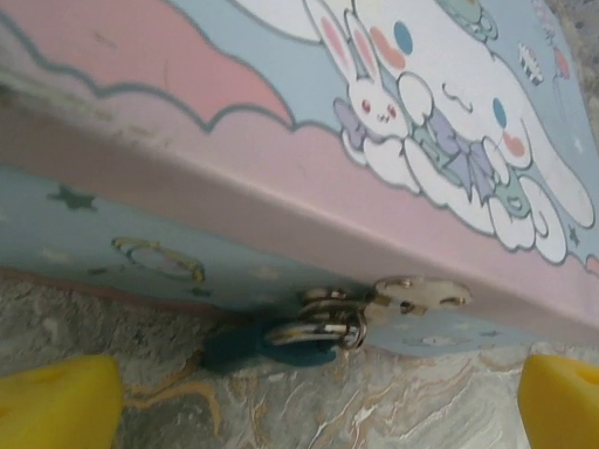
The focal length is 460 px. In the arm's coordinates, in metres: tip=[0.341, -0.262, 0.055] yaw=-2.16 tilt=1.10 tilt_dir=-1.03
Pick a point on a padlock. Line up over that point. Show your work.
Padlock: at (266, 349)
Where the gripper would land: (221, 397)
Offset right in the picture ≈ -0.004 m
Offset up in the picture ≈ 0.008 m
Picture right, in the arm's axes = (cos(yaw), sin(yaw)) = (cos(-2.16), sin(-2.16)) = (-0.556, -0.831)
Picture up, in the arm's axes = (-sin(yaw), cos(yaw)) = (0.831, -0.556)
Move = offset right × picture right + offset up × picture up = -0.004 × (-0.556, -0.831) + 0.008 × (0.831, -0.556) = (0.009, -0.001) m
New position = tip + move = (0.341, -0.262) + (0.009, -0.001) = (0.350, -0.263) m
Length of the move = √(0.009² + (-0.001)²) = 0.009 m
Already lined up (within 0.02 m)? 0.009 < 0.02, so yes
